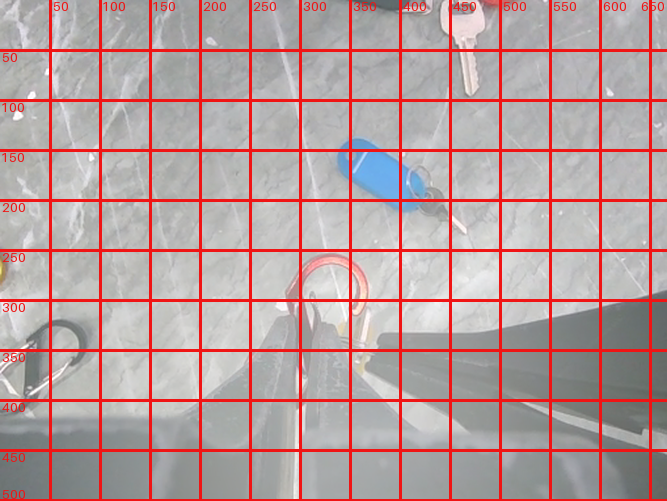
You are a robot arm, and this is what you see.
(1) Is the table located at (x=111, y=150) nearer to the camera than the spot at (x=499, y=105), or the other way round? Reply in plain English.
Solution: The table located at (x=111, y=150) is in front.
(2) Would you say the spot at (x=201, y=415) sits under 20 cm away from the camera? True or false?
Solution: True
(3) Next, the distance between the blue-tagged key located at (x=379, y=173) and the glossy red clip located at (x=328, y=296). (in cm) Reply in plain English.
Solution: About 6.6 cm.
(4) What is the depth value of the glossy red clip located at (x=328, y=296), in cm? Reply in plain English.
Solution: I'd say 25.0 cm.
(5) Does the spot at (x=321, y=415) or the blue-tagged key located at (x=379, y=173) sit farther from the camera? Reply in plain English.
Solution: It would be the blue-tagged key located at (x=379, y=173).
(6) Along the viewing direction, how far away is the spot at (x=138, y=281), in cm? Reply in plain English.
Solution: I'd estimate 23.2 cm.
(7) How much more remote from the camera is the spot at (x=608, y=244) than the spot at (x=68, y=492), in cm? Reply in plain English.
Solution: The gap is 25.7 cm.
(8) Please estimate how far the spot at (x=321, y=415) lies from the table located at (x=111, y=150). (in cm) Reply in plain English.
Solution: Looks like 19.8 cm.
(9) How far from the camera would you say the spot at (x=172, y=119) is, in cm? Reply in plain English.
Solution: It's roughly 24.2 cm from the lens.
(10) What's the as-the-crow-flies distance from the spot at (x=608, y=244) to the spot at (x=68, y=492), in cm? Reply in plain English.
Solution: I get 30.9 cm.
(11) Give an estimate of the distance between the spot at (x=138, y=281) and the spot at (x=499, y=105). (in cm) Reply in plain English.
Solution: Roughly 20.7 cm.
